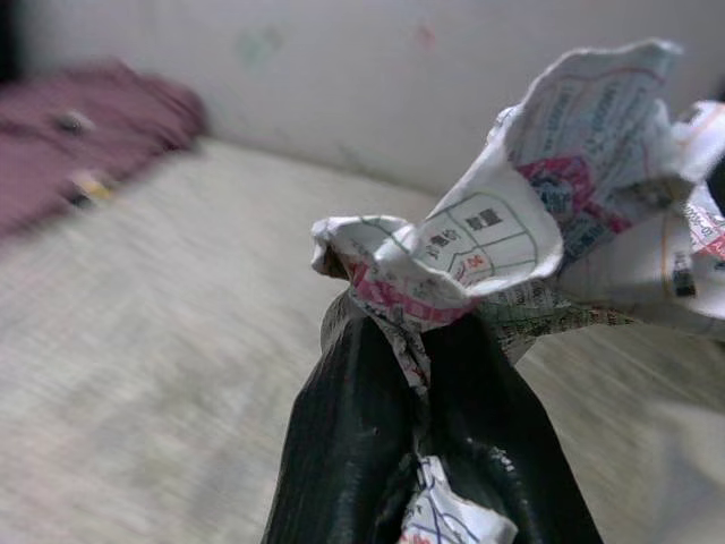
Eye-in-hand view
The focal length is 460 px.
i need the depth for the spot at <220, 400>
about 541 millimeters
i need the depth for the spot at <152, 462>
about 461 millimeters
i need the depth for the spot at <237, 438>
about 501 millimeters
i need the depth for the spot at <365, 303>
about 66 millimeters
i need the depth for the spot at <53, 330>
about 586 millimeters
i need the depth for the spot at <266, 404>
about 547 millimeters
